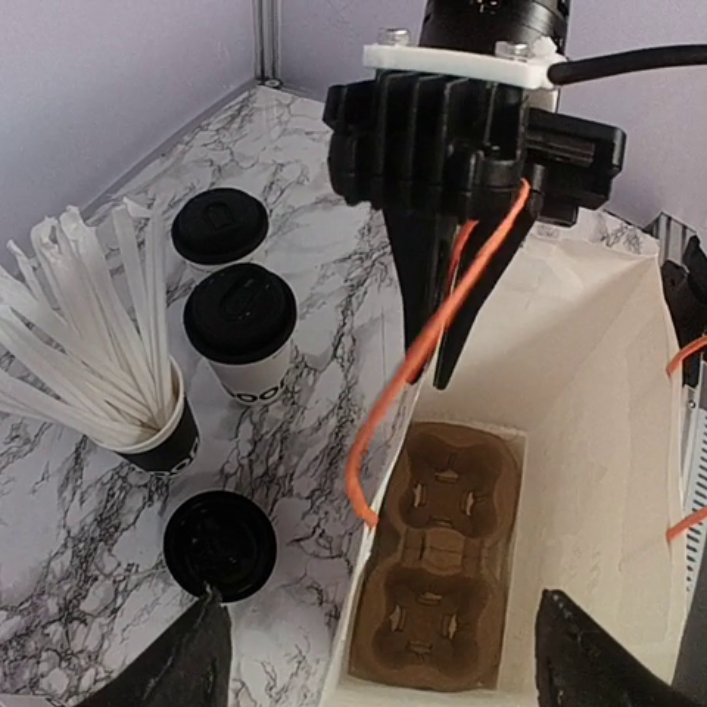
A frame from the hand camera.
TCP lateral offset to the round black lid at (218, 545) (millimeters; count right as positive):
-129
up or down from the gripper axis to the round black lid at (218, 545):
down
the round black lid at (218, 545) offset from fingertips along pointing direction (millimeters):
212
